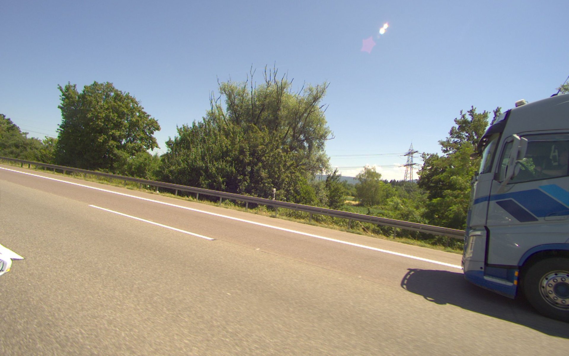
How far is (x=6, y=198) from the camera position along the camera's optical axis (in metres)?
9.55

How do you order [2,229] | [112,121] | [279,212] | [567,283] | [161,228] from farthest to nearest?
[112,121] → [279,212] → [161,228] → [2,229] → [567,283]

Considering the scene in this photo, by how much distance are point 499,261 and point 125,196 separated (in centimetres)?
1619

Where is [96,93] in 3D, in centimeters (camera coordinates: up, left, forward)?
(968, 2061, 3187)

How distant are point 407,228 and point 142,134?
32023 mm

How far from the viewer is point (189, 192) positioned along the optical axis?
18364 mm

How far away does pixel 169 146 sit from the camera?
82.7 ft

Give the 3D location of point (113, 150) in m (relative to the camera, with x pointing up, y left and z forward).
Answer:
(3.63, 18.51, 31.48)

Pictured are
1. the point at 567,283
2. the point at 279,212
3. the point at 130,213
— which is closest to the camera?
the point at 567,283

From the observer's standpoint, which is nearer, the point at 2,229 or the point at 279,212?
the point at 2,229

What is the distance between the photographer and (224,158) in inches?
826

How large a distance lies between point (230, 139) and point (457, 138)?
66.5ft

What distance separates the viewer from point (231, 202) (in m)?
19.4

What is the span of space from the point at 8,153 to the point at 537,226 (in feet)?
188

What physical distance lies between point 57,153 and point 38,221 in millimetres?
35783

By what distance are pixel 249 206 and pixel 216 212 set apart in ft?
17.7

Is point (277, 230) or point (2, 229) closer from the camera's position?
point (2, 229)

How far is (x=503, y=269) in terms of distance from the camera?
17.7 feet

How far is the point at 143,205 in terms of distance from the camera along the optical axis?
1245cm

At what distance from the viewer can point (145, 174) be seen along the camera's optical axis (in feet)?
90.5

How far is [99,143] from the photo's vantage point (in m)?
30.6

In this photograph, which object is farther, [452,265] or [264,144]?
[264,144]

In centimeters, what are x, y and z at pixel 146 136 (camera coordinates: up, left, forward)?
(564, 1656, 3474)
